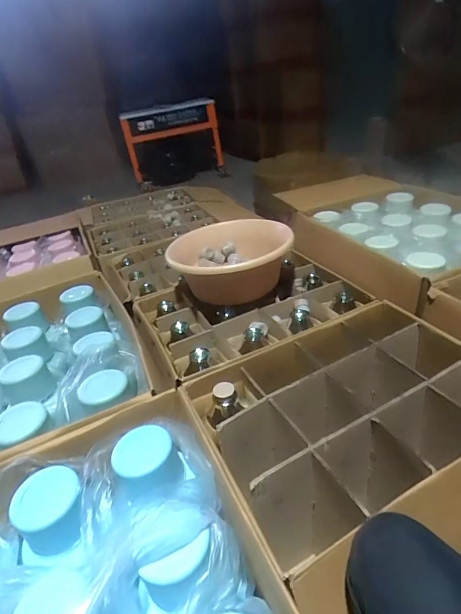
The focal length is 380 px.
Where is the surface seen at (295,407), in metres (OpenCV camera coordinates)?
(0.141, 0.219, 0.831)

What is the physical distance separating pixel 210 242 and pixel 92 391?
654mm

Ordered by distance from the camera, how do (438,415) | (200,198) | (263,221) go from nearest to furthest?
1. (438,415)
2. (263,221)
3. (200,198)

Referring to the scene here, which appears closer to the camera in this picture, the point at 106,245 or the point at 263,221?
the point at 263,221

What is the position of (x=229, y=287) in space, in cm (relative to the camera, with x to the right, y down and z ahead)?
(-0.4, -5.2, 104.0)

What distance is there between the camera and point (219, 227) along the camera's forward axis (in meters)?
1.24

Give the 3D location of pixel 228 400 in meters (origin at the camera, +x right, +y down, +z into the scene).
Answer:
(-0.004, 0.196, 0.801)

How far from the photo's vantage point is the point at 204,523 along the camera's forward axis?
1.661 ft

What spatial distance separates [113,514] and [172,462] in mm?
122

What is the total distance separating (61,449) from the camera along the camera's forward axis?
67.1cm

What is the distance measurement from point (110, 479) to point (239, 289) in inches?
22.70

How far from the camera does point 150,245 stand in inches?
64.40

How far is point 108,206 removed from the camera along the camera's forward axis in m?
2.42

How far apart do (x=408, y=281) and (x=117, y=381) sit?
919 mm

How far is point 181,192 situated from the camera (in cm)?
238.9

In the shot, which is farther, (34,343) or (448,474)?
(34,343)

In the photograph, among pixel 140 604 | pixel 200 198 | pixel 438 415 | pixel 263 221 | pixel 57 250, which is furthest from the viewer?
pixel 200 198

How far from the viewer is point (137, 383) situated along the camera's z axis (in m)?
0.87

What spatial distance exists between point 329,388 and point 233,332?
1.045 feet

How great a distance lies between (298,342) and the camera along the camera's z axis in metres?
0.93

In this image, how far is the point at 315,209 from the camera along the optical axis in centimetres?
162.4

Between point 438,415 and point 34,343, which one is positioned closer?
point 438,415

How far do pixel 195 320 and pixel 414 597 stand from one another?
0.86m
